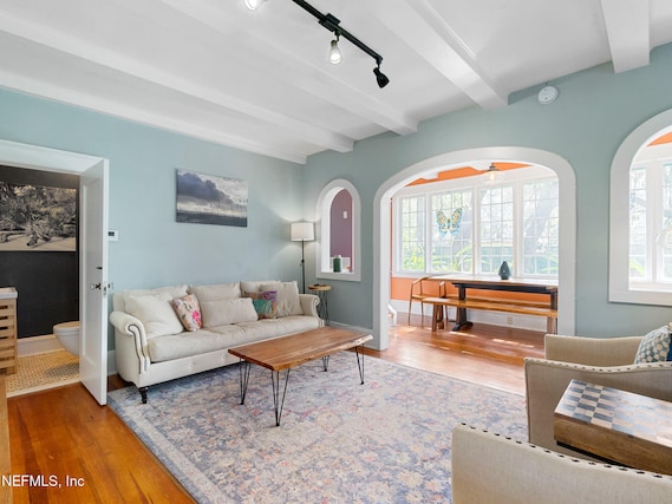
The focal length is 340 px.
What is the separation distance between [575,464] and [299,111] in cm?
369

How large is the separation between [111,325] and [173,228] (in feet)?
3.93

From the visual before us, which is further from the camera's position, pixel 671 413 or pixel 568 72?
pixel 568 72

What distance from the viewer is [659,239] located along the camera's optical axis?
249 cm

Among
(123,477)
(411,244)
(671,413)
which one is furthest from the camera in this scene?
(411,244)

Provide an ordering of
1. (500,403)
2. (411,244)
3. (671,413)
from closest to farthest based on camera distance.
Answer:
(671,413) → (500,403) → (411,244)

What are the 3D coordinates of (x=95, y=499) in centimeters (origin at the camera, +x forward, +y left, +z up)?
(170, 121, -125)

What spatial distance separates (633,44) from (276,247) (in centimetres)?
418

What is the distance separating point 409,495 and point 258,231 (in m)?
3.71

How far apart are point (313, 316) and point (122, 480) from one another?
259 centimetres

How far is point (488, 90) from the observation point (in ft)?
10.0

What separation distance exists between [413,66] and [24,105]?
3359 millimetres

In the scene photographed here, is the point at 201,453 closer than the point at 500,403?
Yes

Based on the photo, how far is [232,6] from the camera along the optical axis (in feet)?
6.75

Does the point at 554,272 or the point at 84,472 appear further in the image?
the point at 554,272

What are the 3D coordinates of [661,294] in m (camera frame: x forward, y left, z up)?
(2.66, -2.51, -0.33)

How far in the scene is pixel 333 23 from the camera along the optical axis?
7.00 feet

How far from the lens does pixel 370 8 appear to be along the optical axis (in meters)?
1.96

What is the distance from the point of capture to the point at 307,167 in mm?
5350

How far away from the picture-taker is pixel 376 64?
278cm

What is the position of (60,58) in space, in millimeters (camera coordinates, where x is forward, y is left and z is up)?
(2462, 2008, 1413)

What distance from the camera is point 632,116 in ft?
8.97

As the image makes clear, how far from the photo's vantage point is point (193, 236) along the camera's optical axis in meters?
4.11
